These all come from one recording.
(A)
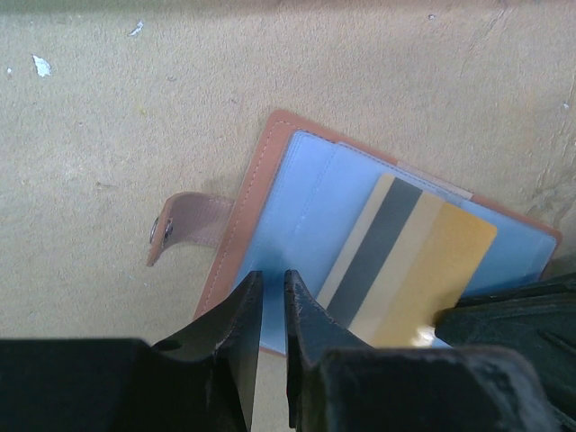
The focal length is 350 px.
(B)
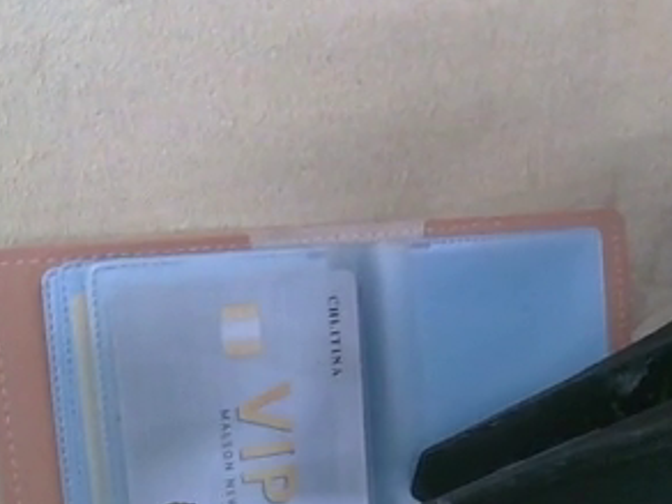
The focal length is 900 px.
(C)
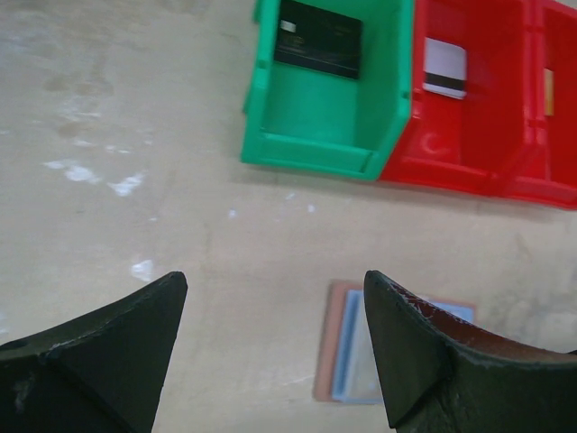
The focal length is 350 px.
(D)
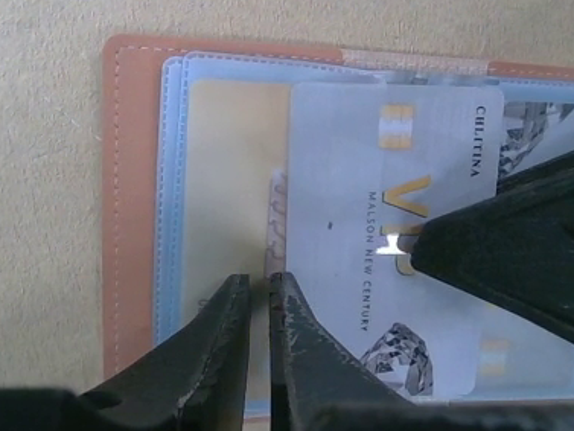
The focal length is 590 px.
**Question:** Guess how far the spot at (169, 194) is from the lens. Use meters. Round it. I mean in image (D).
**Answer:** 0.15

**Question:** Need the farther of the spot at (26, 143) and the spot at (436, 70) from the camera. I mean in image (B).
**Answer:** spot at (436, 70)

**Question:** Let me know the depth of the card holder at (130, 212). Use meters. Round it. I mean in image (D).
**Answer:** 0.15

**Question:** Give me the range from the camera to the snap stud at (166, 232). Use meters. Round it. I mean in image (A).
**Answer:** 0.15

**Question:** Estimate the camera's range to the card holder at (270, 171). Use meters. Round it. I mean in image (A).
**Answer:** 0.15

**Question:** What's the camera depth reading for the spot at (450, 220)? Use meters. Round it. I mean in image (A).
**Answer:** 0.15

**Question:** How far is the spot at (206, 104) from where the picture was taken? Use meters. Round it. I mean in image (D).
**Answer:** 0.15

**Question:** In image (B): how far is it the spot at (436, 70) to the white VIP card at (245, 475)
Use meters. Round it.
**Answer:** 0.11

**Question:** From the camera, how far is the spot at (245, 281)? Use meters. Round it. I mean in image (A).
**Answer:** 0.13

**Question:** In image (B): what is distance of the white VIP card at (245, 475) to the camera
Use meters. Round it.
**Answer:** 0.19

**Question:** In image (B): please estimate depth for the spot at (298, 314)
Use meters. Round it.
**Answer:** 0.20

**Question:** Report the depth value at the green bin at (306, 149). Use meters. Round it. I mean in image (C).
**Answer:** 0.28

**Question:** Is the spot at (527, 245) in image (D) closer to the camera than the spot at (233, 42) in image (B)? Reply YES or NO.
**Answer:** YES

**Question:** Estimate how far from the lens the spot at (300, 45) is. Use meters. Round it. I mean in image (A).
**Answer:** 0.14

